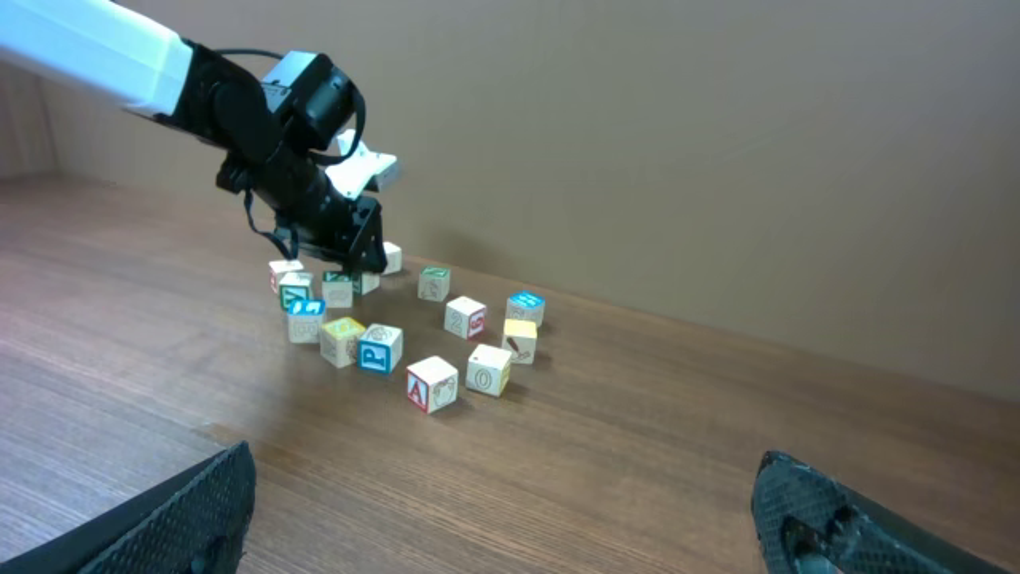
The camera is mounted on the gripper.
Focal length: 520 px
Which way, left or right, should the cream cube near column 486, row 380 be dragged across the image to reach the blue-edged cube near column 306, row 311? Left
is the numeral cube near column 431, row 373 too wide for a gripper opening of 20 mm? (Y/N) Y
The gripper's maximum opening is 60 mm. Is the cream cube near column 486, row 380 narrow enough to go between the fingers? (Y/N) Y
